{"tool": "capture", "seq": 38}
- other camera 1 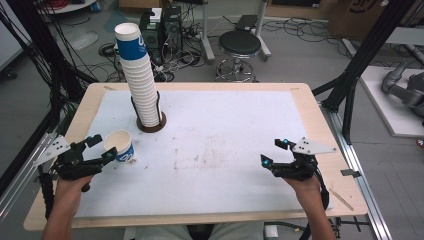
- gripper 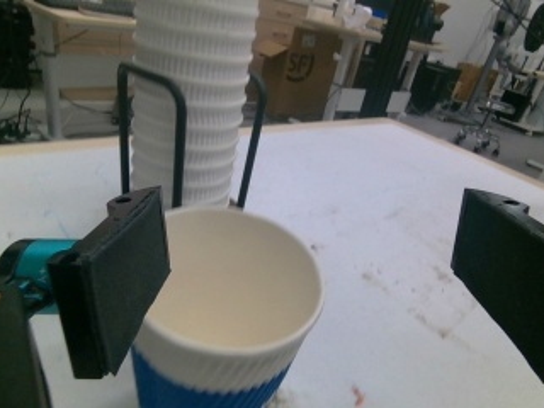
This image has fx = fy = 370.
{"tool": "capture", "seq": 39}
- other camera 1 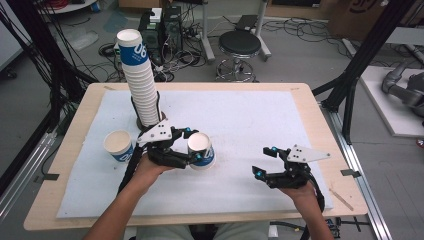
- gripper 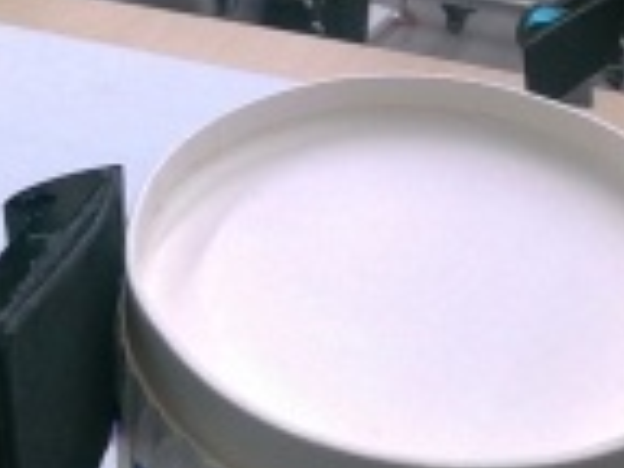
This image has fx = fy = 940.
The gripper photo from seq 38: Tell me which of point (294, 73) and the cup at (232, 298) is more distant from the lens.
point (294, 73)
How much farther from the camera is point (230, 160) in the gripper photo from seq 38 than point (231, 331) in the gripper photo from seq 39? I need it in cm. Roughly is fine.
19
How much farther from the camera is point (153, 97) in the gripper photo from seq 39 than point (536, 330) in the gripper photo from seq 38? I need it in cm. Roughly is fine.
44
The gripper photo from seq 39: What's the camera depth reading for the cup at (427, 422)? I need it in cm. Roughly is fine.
7
